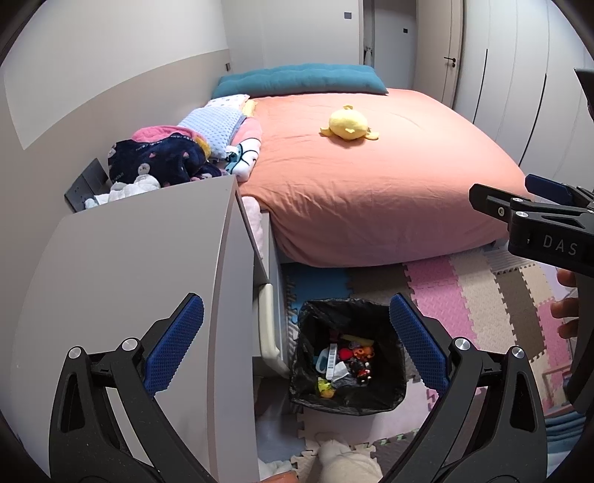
nearer item, the black bin at (347, 357) vs the spot at (280, 83):
The black bin at (347, 357)
the spot at (251, 385) z distance from camera:
10.8 inches
camera-nearest of the spot at (382, 58) and the spot at (229, 316):
The spot at (229, 316)
range the black bin at (347, 357) to the spot at (176, 247):
30.0 inches
the spot at (422, 336) to the spot at (229, 316) dist:
8.6 inches
